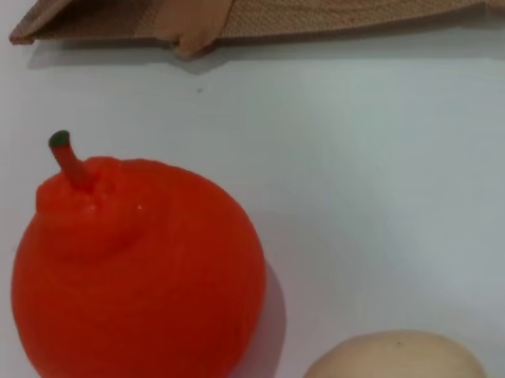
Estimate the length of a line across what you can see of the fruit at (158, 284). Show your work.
Actual size ~ 8.7 cm
Endpoints: (19, 244), (259, 314)
Apparent size = sqrt((259 - 19)**2 + (314 - 244)**2) = 250 px
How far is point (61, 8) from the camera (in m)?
0.387
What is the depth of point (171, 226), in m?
0.209
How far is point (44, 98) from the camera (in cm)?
36.1
